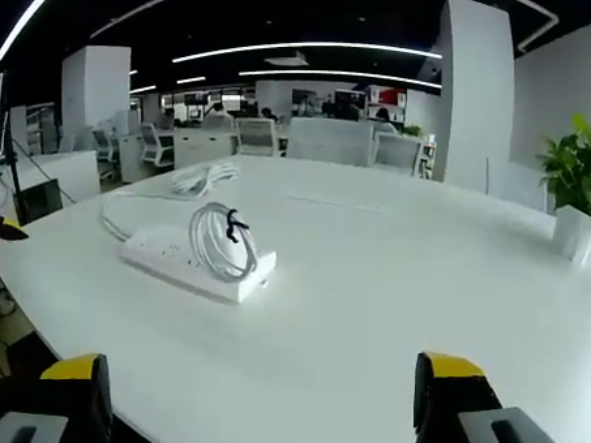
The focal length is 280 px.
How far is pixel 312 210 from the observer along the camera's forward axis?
568 mm

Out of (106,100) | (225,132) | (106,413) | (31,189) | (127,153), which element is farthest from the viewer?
(106,100)

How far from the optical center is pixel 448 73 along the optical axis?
1.92 m

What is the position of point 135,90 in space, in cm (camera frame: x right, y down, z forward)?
(-311.6, -276.2, 447.2)

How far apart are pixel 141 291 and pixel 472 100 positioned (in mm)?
2513

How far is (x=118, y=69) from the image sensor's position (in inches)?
135.87

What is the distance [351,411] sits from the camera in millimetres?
165

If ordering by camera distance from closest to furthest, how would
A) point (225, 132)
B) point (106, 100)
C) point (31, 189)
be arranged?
point (31, 189) < point (225, 132) < point (106, 100)

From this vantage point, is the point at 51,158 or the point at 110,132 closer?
the point at 51,158

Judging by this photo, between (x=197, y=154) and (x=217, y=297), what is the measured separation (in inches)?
107.23

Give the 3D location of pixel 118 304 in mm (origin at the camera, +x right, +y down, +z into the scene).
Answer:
(-193, 88, 248)

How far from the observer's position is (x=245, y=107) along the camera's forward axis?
15.289 ft

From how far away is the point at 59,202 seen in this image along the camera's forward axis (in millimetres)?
1484

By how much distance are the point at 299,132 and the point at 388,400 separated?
4.517 ft

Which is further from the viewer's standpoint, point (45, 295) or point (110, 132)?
point (110, 132)

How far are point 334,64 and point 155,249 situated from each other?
17.217 feet

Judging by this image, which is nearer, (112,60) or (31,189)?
(31,189)

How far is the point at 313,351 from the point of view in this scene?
223mm

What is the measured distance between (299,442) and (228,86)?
17.563ft

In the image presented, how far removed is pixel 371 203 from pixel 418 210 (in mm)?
123

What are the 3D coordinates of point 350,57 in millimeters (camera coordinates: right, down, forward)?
(1083, -3026, 4420)

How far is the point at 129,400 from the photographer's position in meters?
0.15

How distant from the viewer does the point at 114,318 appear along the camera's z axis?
226 millimetres
